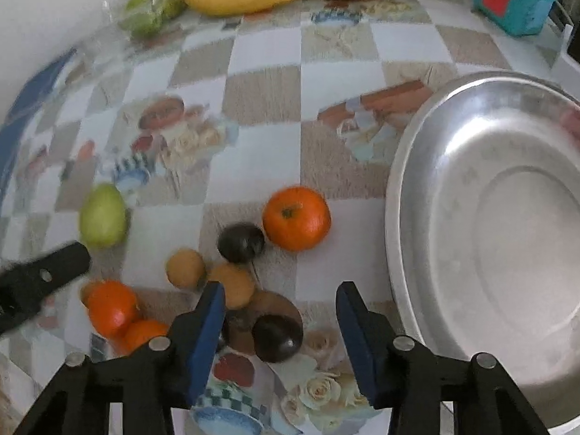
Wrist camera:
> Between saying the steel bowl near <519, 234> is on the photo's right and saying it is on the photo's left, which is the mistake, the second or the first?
the second
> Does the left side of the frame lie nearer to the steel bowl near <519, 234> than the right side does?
no
